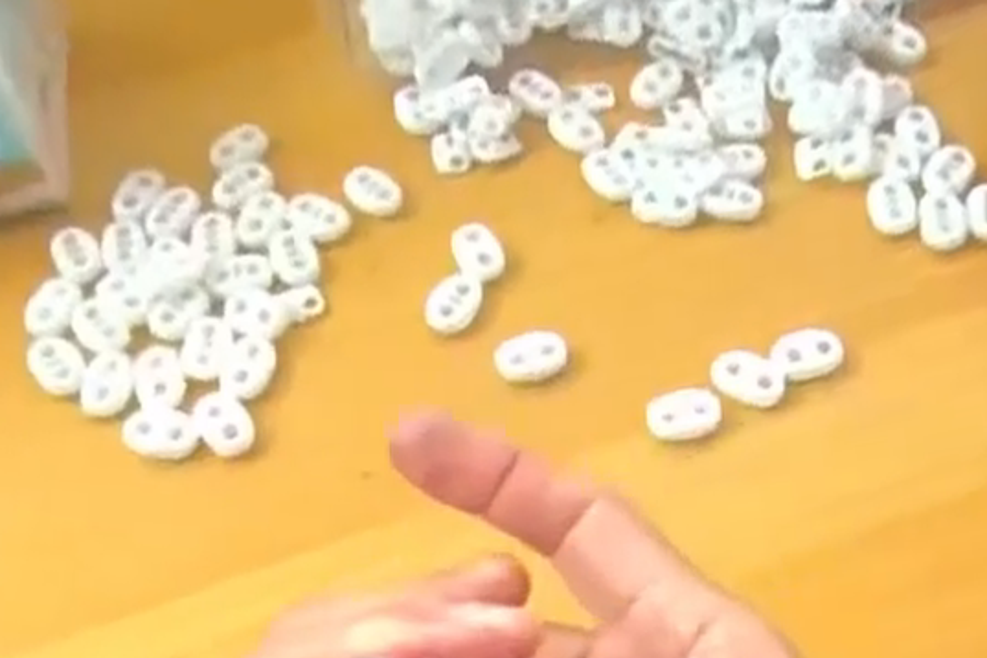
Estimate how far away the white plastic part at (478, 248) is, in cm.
42.4
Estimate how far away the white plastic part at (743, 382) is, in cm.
39.5
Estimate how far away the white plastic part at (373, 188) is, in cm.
44.0
